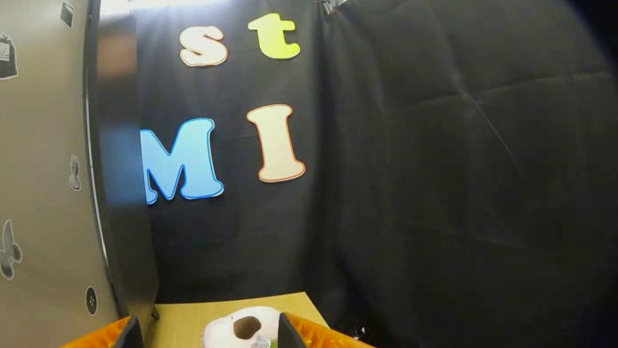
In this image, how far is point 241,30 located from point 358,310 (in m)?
0.400

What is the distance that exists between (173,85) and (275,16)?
0.604 feet

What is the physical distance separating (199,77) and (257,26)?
0.120 metres

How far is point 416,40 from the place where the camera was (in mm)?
229

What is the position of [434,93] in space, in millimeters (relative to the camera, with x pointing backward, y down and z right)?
(-223, -78, 115)

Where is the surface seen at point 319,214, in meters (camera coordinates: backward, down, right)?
(-0.311, 0.049, 0.012)

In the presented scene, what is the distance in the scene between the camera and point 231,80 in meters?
0.301

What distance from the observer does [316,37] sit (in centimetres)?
34.5

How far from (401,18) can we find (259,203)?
268mm

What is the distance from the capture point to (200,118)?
0.283 metres

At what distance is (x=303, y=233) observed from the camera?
0.305 metres

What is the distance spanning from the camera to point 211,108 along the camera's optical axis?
288 mm

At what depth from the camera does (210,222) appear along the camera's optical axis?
0.275 m

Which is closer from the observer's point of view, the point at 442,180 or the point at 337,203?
the point at 442,180

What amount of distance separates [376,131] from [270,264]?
19.4 centimetres

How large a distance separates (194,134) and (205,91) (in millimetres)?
61

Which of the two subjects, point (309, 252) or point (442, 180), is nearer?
point (442, 180)

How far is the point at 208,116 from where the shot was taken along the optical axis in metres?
0.286

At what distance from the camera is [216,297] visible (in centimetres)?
28.0

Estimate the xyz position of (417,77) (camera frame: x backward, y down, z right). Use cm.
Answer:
(-23.7, -9.7, 10.7)

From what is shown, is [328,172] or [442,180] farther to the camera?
[328,172]
